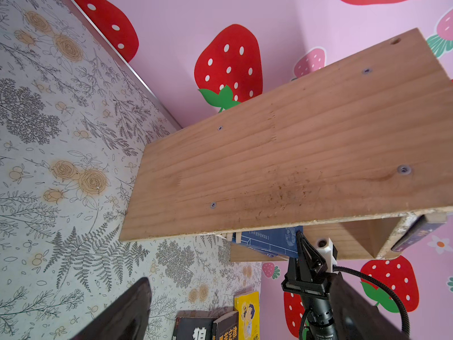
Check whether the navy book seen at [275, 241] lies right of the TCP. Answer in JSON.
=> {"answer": true}
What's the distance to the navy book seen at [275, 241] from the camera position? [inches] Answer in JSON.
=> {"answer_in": 13}
